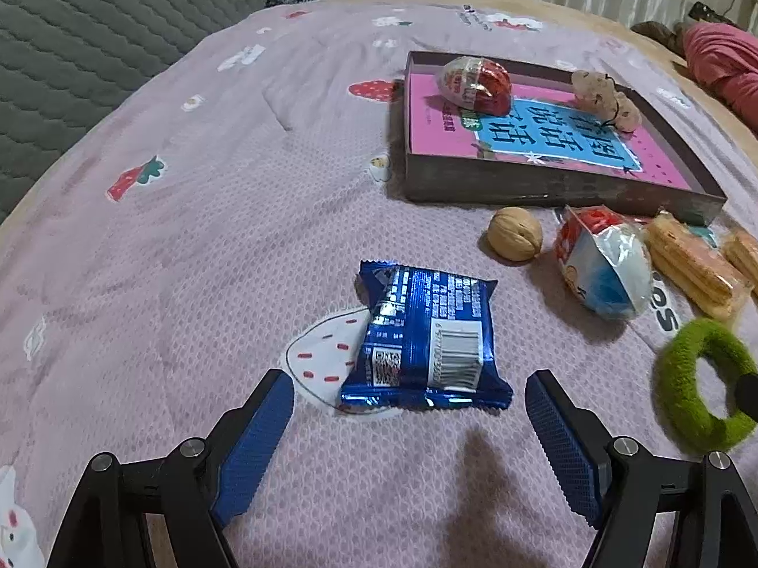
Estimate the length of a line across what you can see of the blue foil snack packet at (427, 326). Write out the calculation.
True span ≈ 6.3 cm
Opposite edges: (425, 407), (430, 269)
Apparent span = sqrt((430 - 425)^2 + (407 - 269)^2) = 138 px
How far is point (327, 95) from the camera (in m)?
0.323
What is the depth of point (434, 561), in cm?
10.2
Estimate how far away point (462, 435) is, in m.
0.137
